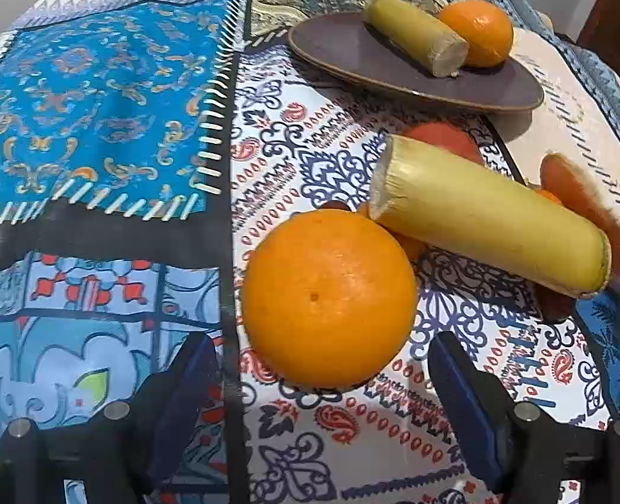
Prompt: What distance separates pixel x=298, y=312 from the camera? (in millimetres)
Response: Approx. 112 millimetres

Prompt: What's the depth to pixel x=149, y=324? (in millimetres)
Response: Approx. 134 millimetres

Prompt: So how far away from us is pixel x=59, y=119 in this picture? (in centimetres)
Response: Approx. 17.7 centimetres

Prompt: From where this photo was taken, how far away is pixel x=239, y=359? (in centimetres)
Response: Approx. 13.6 centimetres

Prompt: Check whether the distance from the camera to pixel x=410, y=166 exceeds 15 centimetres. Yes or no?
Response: No

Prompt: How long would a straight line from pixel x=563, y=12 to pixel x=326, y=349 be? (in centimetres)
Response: Approx. 239.5 centimetres

